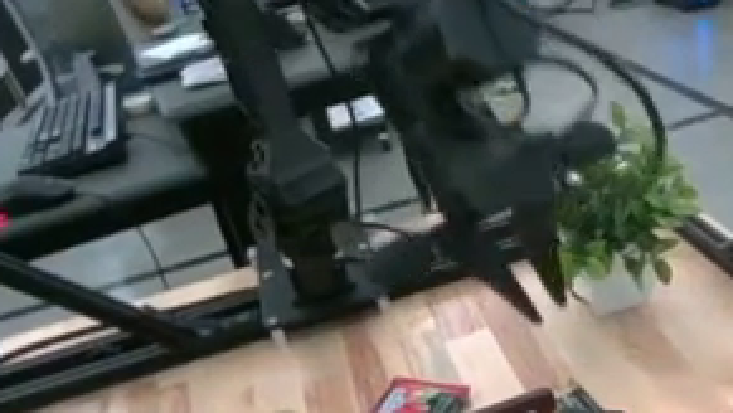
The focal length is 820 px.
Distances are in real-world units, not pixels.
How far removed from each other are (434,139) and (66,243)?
2.524 ft

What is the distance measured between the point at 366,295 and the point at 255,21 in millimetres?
273

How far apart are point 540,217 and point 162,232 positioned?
83.3cm

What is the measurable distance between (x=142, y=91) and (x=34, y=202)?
453mm

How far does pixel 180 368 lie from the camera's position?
32.08 inches

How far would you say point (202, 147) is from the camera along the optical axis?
46.50 inches

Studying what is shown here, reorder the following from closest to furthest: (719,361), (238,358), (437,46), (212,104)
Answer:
(437,46) → (719,361) → (238,358) → (212,104)

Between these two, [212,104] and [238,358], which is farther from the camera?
[212,104]

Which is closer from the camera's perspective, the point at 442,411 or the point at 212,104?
the point at 442,411

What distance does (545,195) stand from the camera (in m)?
0.501

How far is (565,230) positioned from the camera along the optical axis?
67.4 cm

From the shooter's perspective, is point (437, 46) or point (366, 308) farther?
point (366, 308)

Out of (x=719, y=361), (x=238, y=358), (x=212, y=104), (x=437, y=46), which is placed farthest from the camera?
(x=212, y=104)

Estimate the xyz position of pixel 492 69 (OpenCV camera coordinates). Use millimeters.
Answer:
(70, -75, 455)

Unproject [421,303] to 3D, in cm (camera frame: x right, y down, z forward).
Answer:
(5.7, 9.7, 81.2)

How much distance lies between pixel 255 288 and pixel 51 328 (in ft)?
0.732

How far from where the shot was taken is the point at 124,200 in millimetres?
1157

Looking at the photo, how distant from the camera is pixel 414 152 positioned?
53.1cm

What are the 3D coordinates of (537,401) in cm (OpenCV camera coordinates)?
(11.4, 13.0, 52.6)

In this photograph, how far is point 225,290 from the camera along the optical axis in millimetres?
929

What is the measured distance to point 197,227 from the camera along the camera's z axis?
1.274m

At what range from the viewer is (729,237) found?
72.9 centimetres

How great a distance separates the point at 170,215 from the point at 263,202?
427mm
